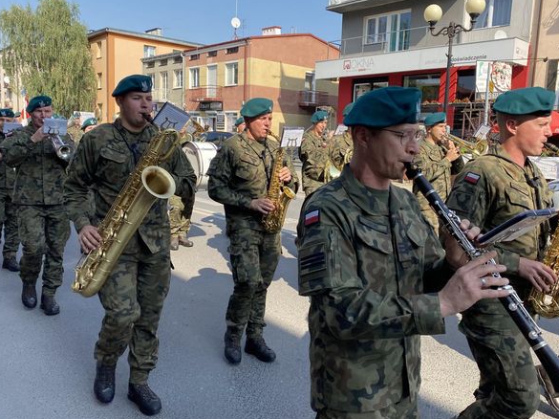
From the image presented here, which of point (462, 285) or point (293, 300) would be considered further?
point (293, 300)

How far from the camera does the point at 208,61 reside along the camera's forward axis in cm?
3447

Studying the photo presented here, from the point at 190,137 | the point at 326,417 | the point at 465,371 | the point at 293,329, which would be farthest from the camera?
the point at 190,137

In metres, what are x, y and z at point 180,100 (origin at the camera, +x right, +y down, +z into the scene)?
(-7.72, -8.44, 37.08)

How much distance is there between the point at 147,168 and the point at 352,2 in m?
20.6

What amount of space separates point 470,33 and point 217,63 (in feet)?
65.4

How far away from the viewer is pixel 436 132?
19.5 ft

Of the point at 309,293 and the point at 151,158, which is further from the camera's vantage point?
the point at 151,158

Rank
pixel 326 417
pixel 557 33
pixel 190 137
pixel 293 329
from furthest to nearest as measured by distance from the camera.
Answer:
pixel 557 33 → pixel 190 137 → pixel 293 329 → pixel 326 417

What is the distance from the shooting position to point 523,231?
201 cm

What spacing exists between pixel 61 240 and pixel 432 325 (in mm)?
4640

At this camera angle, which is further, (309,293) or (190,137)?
(190,137)

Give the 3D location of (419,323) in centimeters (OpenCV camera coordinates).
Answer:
(45, 37, 153)

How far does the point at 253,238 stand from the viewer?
12.5ft

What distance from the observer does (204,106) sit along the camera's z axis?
1364 inches

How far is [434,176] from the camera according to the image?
5611 mm

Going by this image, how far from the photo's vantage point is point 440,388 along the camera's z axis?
11.7 feet

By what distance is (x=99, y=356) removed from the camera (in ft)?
11.0

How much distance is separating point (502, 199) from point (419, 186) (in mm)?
928

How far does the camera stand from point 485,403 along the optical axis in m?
2.51

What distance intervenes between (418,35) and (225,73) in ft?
55.1

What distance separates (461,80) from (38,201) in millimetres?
17180

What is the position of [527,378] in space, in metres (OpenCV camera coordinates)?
(1.24, 0.84, 2.35)
